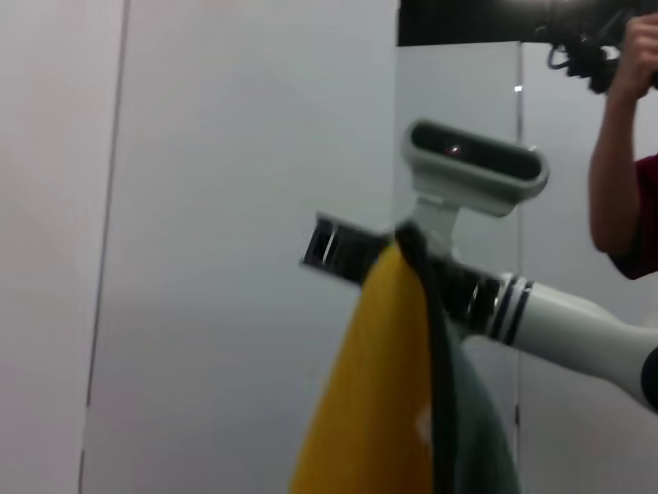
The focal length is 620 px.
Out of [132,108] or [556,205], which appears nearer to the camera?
[132,108]

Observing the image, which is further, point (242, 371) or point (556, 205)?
point (556, 205)

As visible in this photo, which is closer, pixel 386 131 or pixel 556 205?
pixel 386 131

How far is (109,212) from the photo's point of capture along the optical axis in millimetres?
837

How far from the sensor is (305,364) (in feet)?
2.682

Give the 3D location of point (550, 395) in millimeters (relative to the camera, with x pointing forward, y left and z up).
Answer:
(1376, -497, -318)

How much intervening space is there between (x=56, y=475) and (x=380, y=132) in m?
0.594

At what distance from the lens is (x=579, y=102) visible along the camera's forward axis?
4.901ft

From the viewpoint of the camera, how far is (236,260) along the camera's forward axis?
836 millimetres

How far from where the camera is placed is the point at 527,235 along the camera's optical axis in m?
1.442

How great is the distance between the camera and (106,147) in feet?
2.767

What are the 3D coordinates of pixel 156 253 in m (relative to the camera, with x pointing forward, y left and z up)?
(0.832, 0.219, -0.005)

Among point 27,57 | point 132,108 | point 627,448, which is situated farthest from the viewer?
point 627,448

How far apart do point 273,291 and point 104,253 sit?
0.228m

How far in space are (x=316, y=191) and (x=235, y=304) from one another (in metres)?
0.187

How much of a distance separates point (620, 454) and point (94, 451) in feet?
3.616

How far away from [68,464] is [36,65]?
18.25 inches

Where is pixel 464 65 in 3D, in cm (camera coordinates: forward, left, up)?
(154.8, -34.9, 45.3)

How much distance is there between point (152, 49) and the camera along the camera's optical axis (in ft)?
2.876

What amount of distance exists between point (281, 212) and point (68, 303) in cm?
28.8

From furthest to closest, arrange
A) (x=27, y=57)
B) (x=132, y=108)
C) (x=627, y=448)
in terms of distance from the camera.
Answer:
(x=627, y=448) → (x=132, y=108) → (x=27, y=57)

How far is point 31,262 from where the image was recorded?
678 millimetres

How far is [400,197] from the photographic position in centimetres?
86.3
